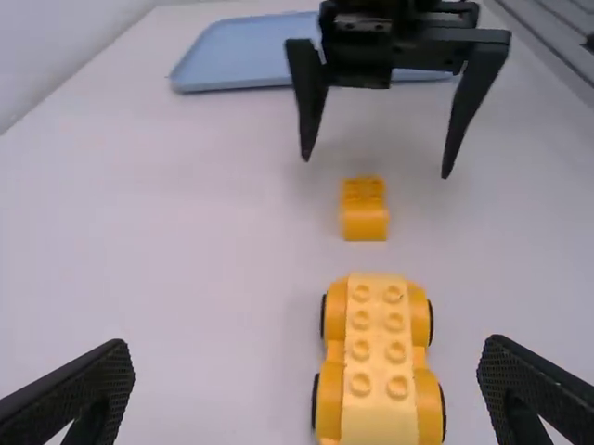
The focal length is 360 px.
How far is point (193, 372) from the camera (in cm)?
20.9
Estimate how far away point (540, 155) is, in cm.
32.6
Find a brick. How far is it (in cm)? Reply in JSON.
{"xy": [365, 212], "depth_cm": 25.6}
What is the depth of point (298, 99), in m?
0.243
